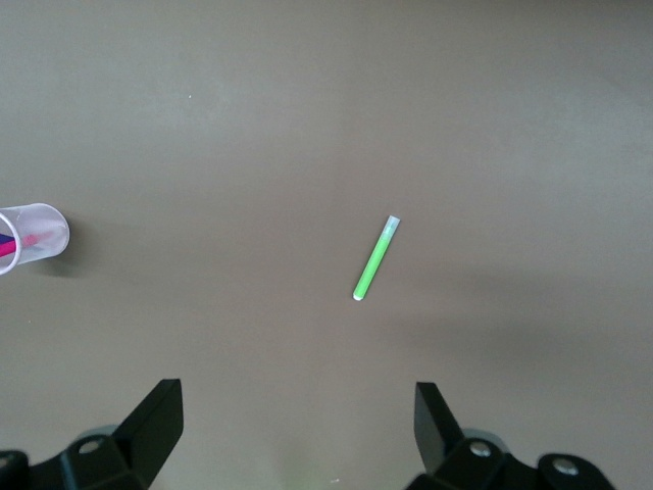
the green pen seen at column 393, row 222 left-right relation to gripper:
Right.
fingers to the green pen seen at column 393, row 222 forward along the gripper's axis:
40.1 cm.
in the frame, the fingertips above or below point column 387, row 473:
Above.
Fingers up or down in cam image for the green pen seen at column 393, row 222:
Up.
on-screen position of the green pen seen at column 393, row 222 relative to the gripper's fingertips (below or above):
Above.
